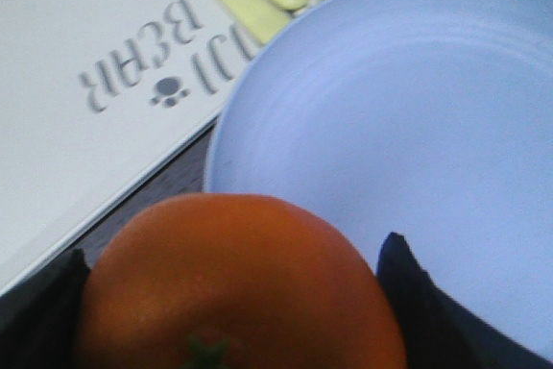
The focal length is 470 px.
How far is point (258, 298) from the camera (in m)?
0.08
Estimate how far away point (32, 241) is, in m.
0.23
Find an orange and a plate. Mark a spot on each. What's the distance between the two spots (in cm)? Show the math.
Orange: at (236, 321), depth ≈ 8.2 cm
Plate: at (396, 111), depth ≈ 24.8 cm
Difference in the image plane ≈ 10.2 cm
Depth difference = 24.8 - 8.2 = 16.6 cm
Total distance = sqrt(difference in the image plane^2 + depth difference^2) = sqrt(10.2^2 + 16.6^2) = 19.5 cm
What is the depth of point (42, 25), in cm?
29.0
